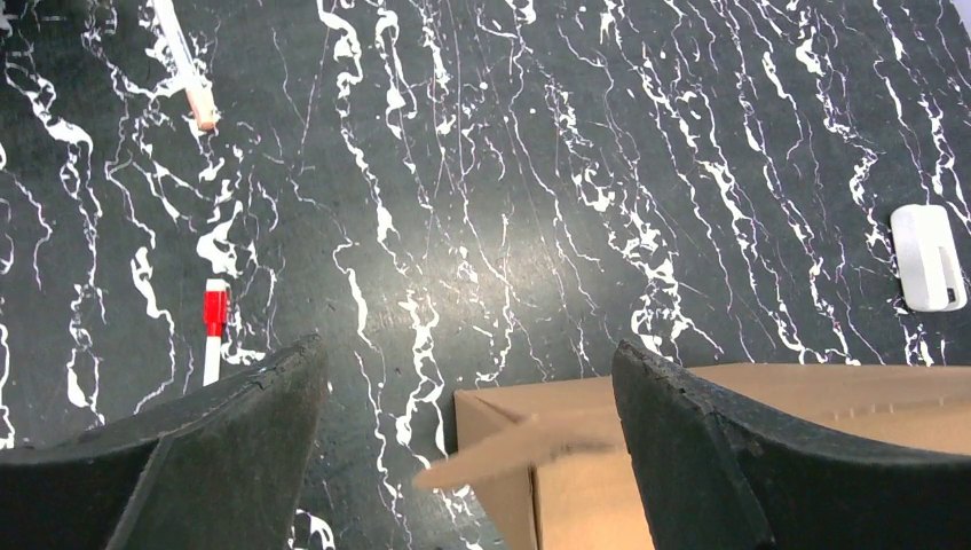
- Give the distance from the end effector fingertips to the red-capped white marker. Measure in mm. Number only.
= 276
